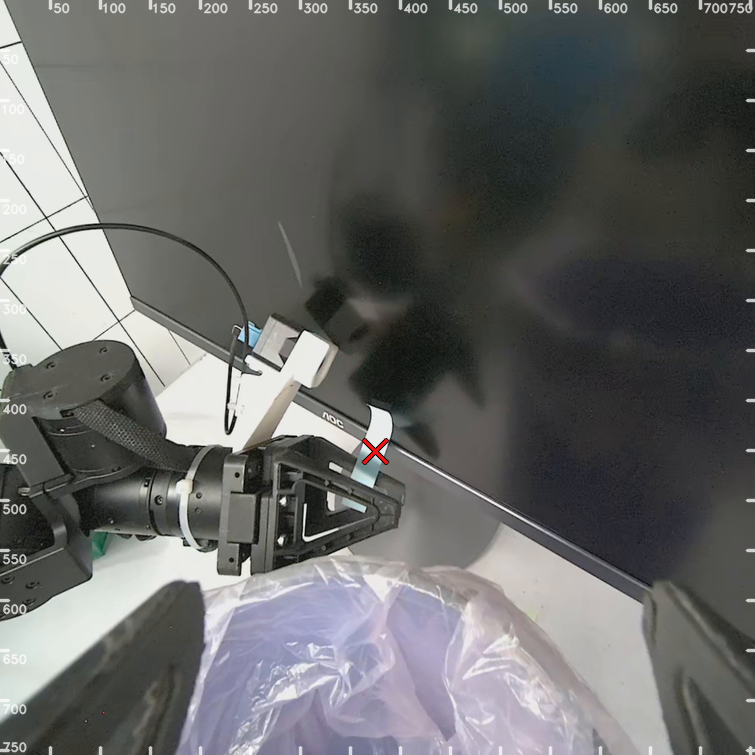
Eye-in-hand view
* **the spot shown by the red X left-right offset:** left 3.9 cm
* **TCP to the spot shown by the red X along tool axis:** 20.1 cm
